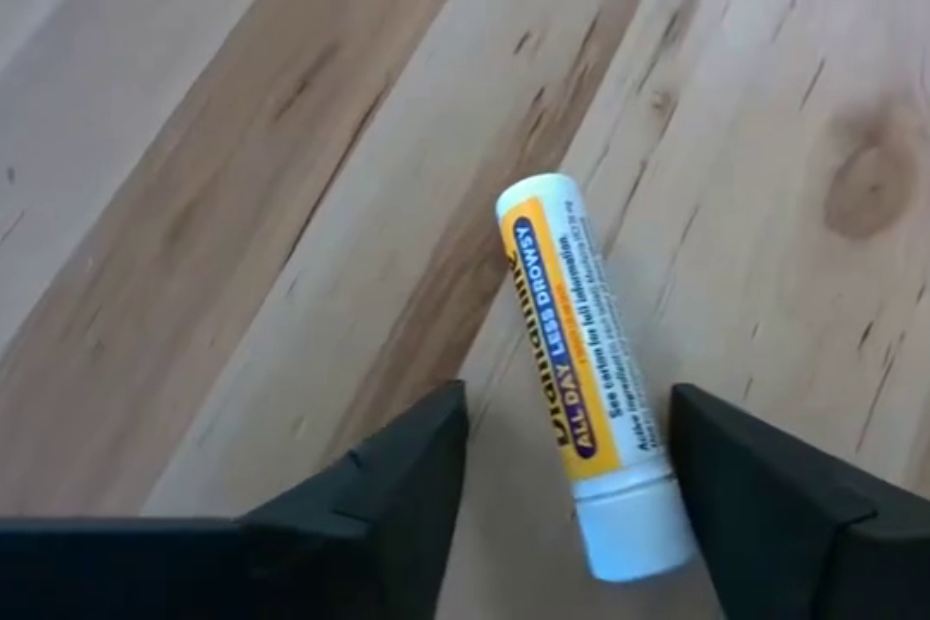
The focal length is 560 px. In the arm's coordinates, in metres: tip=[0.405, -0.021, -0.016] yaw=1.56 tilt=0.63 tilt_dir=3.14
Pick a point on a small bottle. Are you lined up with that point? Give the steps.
Small bottle: at (632, 519)
Going straight down, the gripper lands at: (578, 411)
Offset right in the picture ≈ 0.008 m
Offset up in the picture ≈ -0.019 m
Picture right, in the arm's axes = (cos(yaw), sin(yaw)) = (cos(1.56), sin(1.56)) = (0.011, 1.000)
Picture up, in the arm's axes = (-sin(yaw), cos(yaw)) = (-1.000, 0.011)
Move = offset right × picture right + offset up × picture up = 0.008 × (0.011, 1.000) + (-0.019) × (-1.000, 0.011) = (0.019, 0.008) m
Target = tip + move = (0.405, -0.021) + (0.019, 0.008) = (0.424, -0.013) m
Distance to move = √(0.019² + 0.008²) = 0.021 m
Lined up (within 0.02 m)? 0.021 ≥ 0.02, so no
